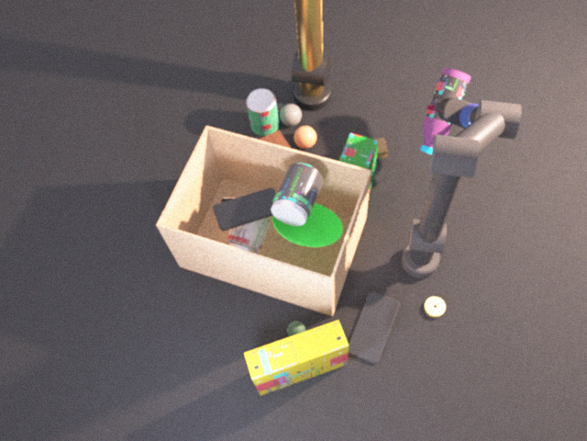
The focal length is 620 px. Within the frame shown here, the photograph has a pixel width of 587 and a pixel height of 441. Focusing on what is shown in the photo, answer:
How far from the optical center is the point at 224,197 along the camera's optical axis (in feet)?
5.036

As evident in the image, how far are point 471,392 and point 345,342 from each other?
313 mm

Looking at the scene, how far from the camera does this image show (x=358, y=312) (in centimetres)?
138.3

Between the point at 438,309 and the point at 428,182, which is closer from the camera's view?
the point at 438,309

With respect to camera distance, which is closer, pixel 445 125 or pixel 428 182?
pixel 445 125

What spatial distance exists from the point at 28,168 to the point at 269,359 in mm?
869

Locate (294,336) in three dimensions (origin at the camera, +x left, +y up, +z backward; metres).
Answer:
(-0.003, -0.228, -1.212)

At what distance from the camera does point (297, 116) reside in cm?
158.5

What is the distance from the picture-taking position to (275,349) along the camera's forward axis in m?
1.202

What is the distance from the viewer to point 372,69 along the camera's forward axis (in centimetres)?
169.5

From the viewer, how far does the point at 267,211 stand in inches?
52.22

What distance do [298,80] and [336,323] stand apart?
658mm

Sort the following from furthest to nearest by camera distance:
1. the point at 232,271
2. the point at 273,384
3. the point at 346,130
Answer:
the point at 346,130 → the point at 232,271 → the point at 273,384

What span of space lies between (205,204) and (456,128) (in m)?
0.672

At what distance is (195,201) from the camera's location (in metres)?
1.424

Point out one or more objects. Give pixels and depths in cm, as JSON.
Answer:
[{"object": "plate", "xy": [314, 229], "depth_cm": 136.1}, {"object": "can", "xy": [262, 112], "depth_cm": 152.0}, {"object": "phone", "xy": [244, 209], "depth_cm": 133.0}, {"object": "bottle", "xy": [444, 89], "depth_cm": 137.1}]

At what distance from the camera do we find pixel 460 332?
4.429 ft

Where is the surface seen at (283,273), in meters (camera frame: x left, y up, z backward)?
(0.020, -0.107, -1.248)
